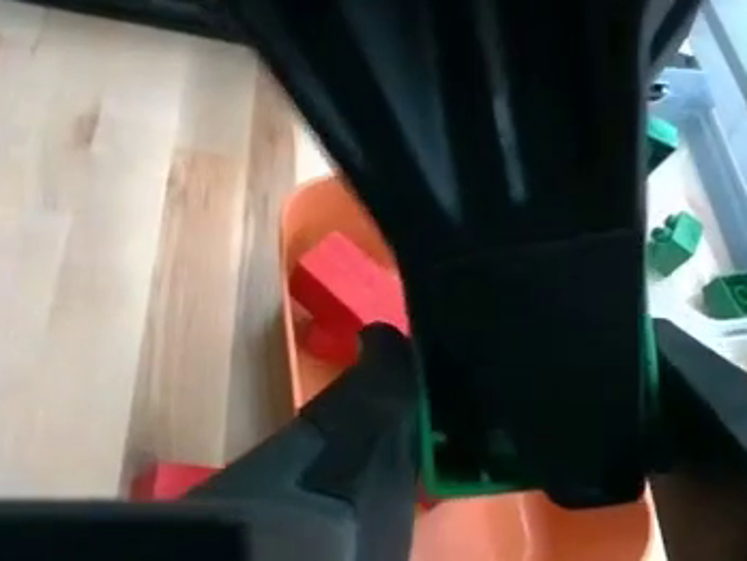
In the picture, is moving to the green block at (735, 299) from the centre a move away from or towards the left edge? away from
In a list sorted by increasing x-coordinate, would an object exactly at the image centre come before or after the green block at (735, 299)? before
